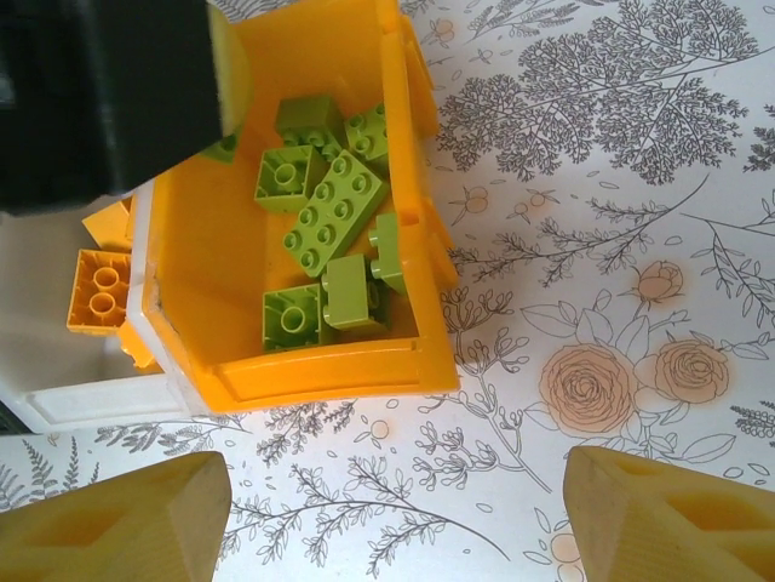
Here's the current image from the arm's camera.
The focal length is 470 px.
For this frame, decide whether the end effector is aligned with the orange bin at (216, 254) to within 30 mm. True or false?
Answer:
False.
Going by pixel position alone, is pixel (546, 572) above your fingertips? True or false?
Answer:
False.
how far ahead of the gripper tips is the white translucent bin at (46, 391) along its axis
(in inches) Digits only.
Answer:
5.2
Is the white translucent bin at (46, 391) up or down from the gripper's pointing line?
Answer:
down
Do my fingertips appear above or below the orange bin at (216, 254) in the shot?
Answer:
Below.
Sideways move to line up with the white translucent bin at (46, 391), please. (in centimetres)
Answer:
18.2 to the left
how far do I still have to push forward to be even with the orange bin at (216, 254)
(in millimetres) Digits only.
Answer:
149
